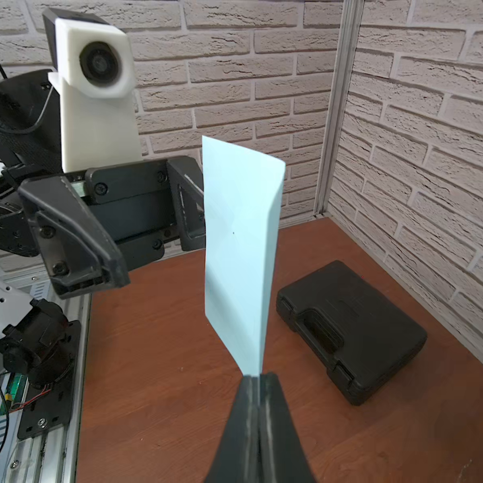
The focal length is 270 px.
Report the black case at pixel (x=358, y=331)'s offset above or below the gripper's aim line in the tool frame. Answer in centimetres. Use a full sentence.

In the gripper frame, the vertical correction needed to align with the black case at pixel (x=358, y=331) is 27.4 cm down.

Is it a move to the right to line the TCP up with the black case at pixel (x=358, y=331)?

Yes

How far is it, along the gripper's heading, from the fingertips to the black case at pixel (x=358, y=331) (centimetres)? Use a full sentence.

The gripper's remaining advance to be level with the black case at pixel (x=358, y=331) is 31.2 cm.

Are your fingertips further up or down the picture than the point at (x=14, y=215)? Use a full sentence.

In the picture, the fingertips appear further down.

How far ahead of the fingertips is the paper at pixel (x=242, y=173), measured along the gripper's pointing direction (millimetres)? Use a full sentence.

For the fingertips to be even with the paper at pixel (x=242, y=173), the arm must advance 31 mm.

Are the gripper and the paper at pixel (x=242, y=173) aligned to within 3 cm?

No

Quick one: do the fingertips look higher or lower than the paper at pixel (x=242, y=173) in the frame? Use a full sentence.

The fingertips are lower in the frame.

